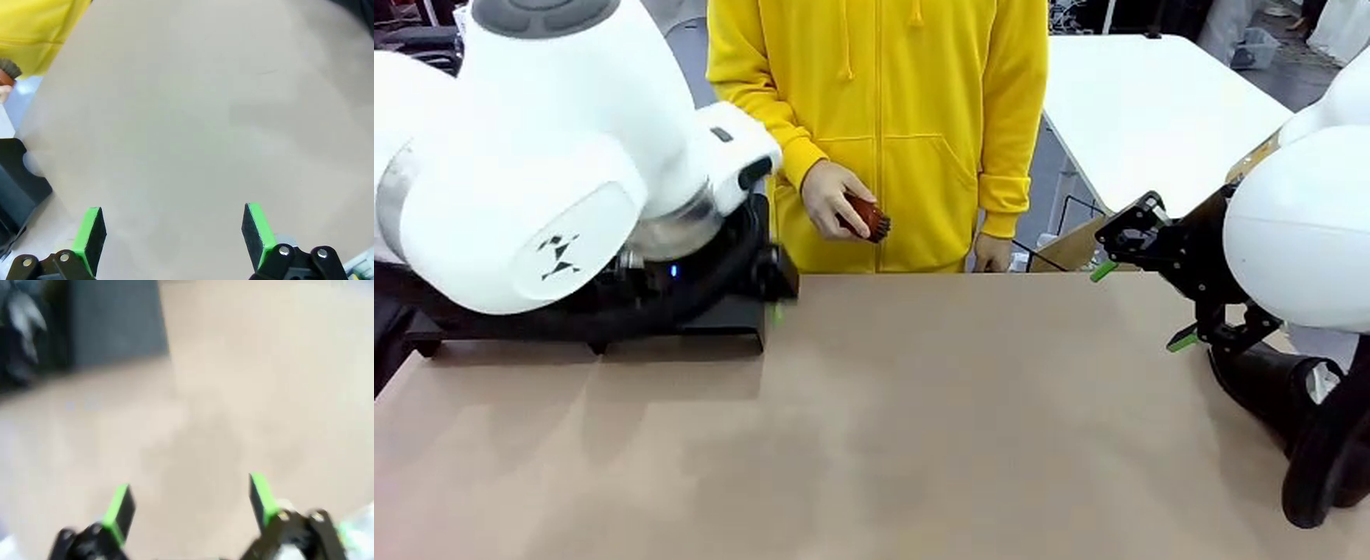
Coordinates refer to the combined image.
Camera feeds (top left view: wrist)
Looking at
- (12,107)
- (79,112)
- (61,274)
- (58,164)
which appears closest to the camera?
(61,274)

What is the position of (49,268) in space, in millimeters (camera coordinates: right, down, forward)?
(-53, 51, 83)

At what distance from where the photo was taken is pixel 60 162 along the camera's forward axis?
49.3cm

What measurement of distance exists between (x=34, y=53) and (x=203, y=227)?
0.536 metres

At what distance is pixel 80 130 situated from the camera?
1.482ft

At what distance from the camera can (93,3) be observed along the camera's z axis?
1.291 ft

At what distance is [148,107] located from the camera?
1.275 feet

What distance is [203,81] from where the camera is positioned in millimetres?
348

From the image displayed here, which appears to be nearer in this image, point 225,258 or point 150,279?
point 225,258

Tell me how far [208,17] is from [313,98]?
17.5 centimetres

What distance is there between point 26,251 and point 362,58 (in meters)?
0.928

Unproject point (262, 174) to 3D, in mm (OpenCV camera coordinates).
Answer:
(102, 46, 341)

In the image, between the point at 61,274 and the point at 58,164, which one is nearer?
the point at 61,274

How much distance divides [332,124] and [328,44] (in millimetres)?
100

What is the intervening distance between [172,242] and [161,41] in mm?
325

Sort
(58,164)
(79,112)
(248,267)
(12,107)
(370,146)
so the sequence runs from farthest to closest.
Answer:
(12,107) → (58,164) → (79,112) → (248,267) → (370,146)

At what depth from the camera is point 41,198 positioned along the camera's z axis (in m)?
0.483

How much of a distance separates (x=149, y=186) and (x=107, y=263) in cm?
23.2

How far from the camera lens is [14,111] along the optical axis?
1954 millimetres

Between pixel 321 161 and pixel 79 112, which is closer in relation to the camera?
pixel 321 161

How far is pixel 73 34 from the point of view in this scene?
0.421 m

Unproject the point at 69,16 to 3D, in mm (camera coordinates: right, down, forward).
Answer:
(-275, -295, 527)

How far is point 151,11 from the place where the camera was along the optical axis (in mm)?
356
